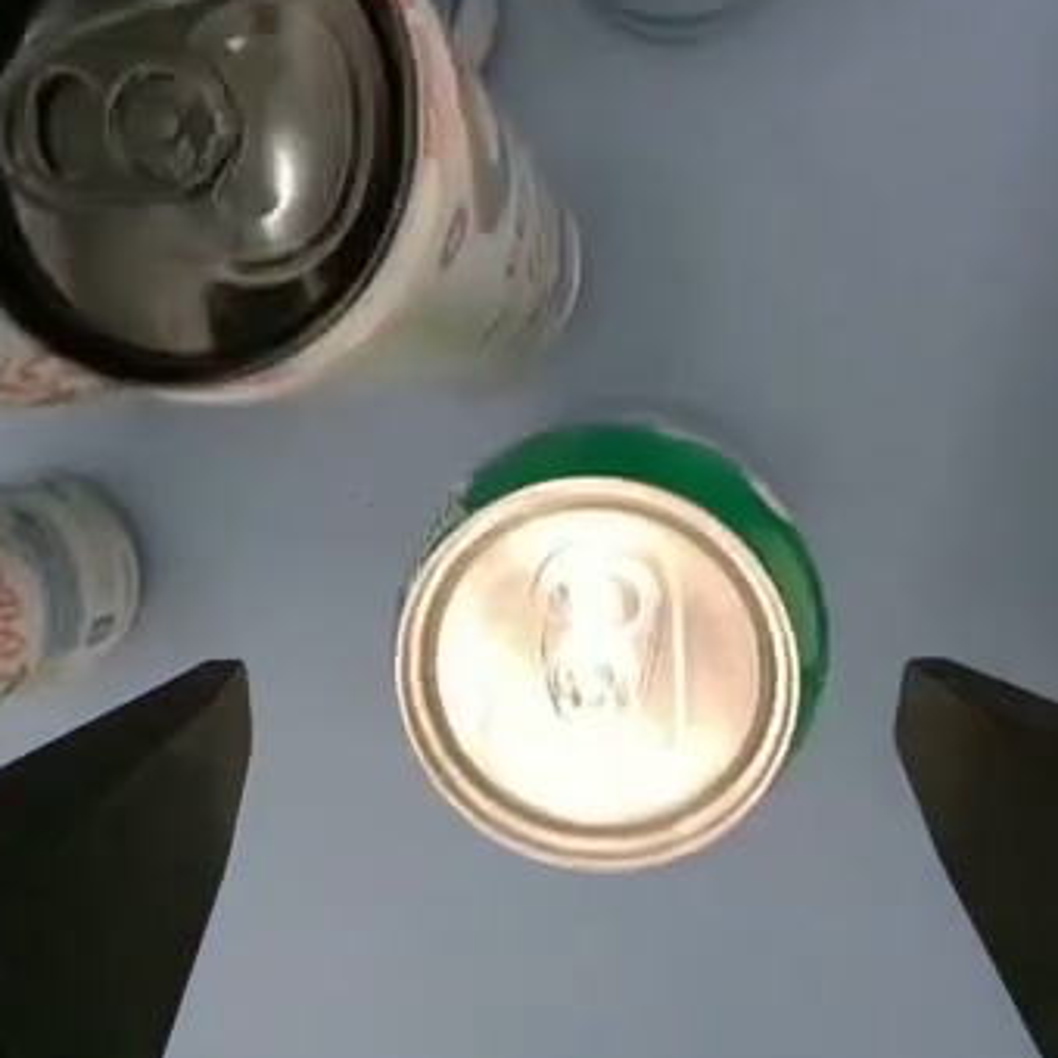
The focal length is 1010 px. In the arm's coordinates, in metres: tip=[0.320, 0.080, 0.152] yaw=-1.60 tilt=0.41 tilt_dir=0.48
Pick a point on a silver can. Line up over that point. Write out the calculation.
Silver can: pixel (262, 222)
Going straight down, the gripper lands at: (592, 674)
Gap right in the image ≈ -0.026 m
Gap up in the image ≈ 0.047 m
Image right, in the arm's axes = (cos(yaw), sin(yaw)) = (cos(-1.60), sin(-1.60)) = (-0.029, -1.000)
Image up, in the arm's axes = (-sin(yaw), cos(yaw)) = (1.000, -0.029)
Move = gap right × image right + gap up × image up = -0.026 × (-0.029, -1.000) + 0.047 × (1.000, -0.029) = (0.048, 0.025) m
New position = tip + move = (0.320, 0.080) + (0.048, 0.025) = (0.368, 0.105) m
Distance to move = √(0.048² + 0.025²) = 0.054 m
Lined up before moving (within 0.02 m)? 0.054 ≥ 0.02, so no
